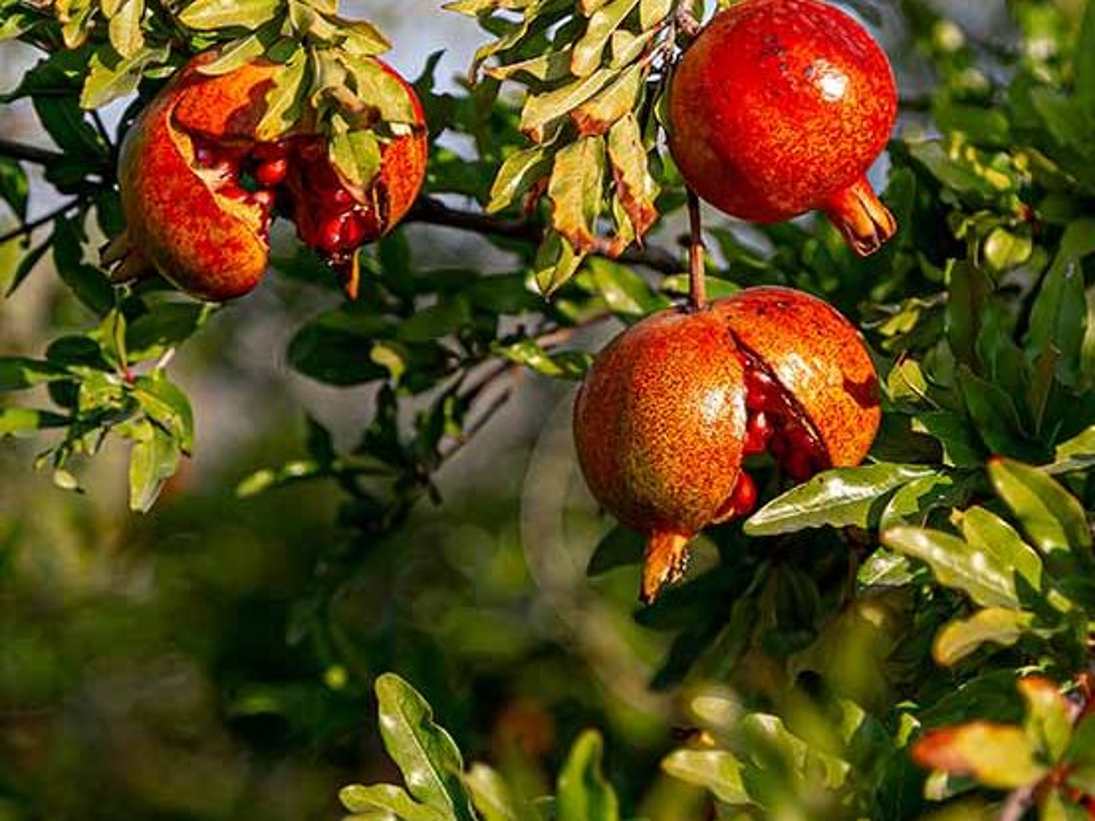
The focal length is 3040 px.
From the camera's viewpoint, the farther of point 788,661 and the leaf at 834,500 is point 788,661.
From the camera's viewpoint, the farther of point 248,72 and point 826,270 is point 826,270.
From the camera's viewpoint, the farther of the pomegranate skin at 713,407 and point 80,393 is point 80,393.
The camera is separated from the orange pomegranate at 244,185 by 36.0 in.
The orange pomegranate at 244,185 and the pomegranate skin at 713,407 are 6.4 in apart.
